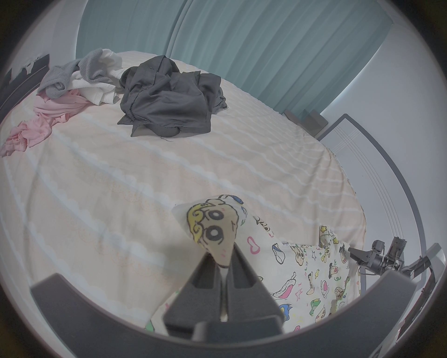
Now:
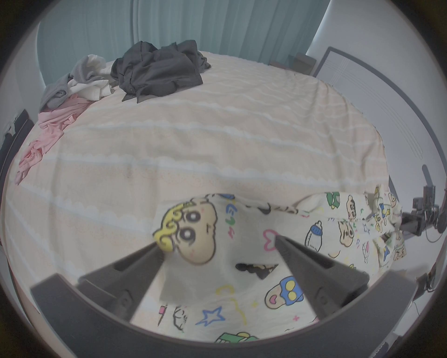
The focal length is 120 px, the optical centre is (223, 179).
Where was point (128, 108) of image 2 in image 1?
[119, 140]
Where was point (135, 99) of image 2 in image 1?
[130, 129]
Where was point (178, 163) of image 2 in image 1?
[150, 255]
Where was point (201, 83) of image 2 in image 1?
[208, 131]
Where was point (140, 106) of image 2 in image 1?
[131, 144]
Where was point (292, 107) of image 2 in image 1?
[289, 184]
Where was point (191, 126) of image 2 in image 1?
[176, 205]
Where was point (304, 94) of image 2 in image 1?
[306, 162]
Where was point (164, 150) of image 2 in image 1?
[138, 232]
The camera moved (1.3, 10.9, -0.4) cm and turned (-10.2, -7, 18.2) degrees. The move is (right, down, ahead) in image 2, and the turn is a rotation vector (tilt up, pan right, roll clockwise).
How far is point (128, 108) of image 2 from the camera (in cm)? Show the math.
In image 1: (119, 140)
Lens distortion: too large to triangulate
Estimated depth ≈ 19.2 cm
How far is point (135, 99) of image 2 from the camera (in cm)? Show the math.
In image 1: (130, 129)
Lens distortion: too large to triangulate
Estimated depth ≈ 21.2 cm
